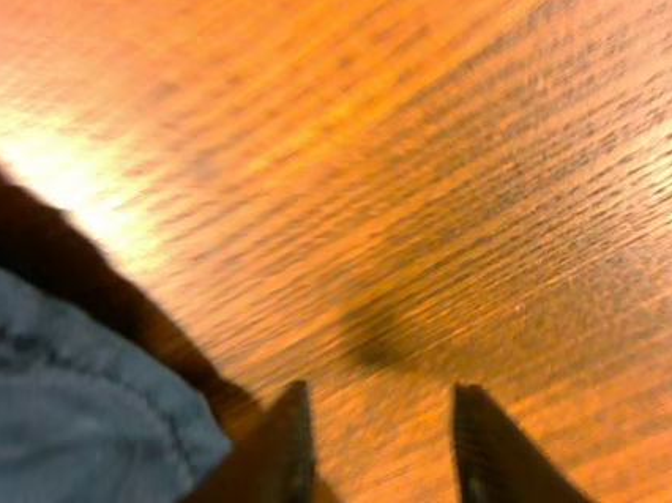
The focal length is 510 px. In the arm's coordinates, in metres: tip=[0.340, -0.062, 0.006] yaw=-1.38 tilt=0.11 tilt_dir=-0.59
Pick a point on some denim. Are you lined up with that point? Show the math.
Denim: at (46, 417)
Going straight down, the gripper lands at: (387, 352)
Offset right in the picture ≈ -0.075 m
Offset up in the picture ≈ -0.014 m
Picture right, in the arm's axes = (cos(yaw), sin(yaw)) = (cos(-1.38), sin(-1.38)) = (0.190, -0.982)
Picture up, in the arm's axes = (-sin(yaw), cos(yaw)) = (0.982, 0.190)
Move = offset right × picture right + offset up × picture up = -0.075 × (0.190, -0.982) + (-0.014) × (0.982, 0.190) = (-0.028, 0.071) m
Goal = tip + move = (0.340, -0.062) + (-0.028, 0.071) = (0.312, 0.009) m
Distance to move = √((-0.028)² + 0.071²) = 0.076 m
Lined up (within 0.02 m)? 0.076 ≥ 0.02, so no
